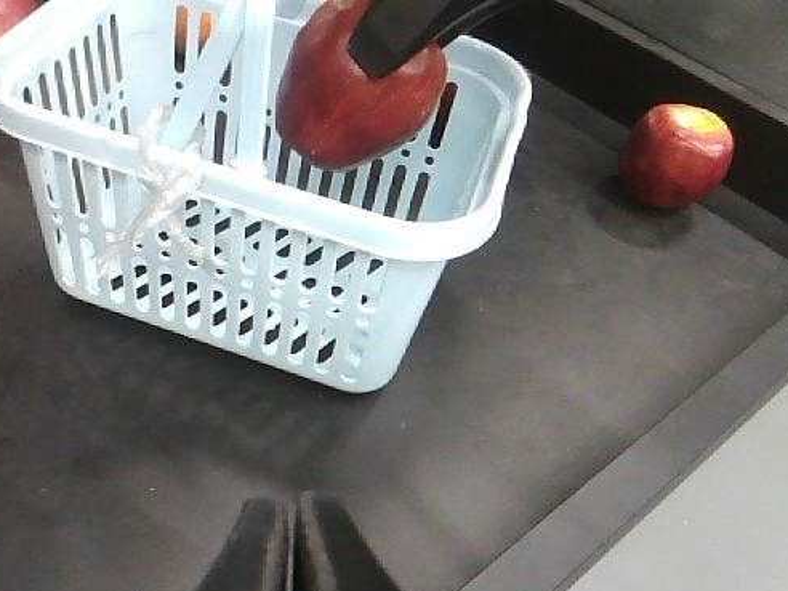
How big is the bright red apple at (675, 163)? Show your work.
True size ≈ 7.6 cm
Edges: (675, 104), (675, 207)
Size in the image = 207 − 104 = 103 px
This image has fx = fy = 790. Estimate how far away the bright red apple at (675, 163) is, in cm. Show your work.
Depth = focal length × true size / size in the image = 790 × 7.6 / 103 = 58.3 cm
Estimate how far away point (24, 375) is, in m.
0.452
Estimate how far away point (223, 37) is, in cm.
32.3
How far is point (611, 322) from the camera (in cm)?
53.8
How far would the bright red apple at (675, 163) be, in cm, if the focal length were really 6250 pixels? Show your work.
Depth = focal length × true size / size in the image = 6250 × 7.6 / 103 = 461.2 cm
